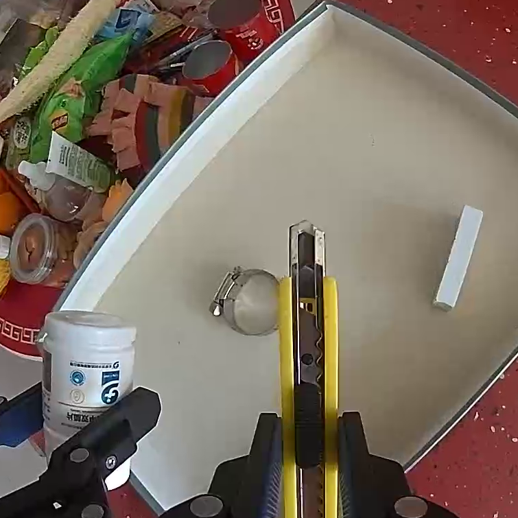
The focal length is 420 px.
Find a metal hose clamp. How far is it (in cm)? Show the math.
Pixel: (248, 298)
Opposite edges: (243, 334), (244, 269)
Span in the image = √((244 - 243)² + (334 - 269)²) = 65 px
Real span ≈ 3.5 cm
Distance from the camera = focal length × real span / span in the image = 420 × 3.5 / 65 = 22.6 cm
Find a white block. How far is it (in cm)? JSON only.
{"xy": [459, 256], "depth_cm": 18.8}
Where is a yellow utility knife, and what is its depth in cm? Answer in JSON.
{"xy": [308, 370], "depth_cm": 11.8}
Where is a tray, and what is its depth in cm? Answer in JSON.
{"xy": [231, 102], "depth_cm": 22.5}
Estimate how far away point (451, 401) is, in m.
0.206
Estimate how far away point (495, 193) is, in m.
0.207
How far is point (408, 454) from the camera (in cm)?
20.0
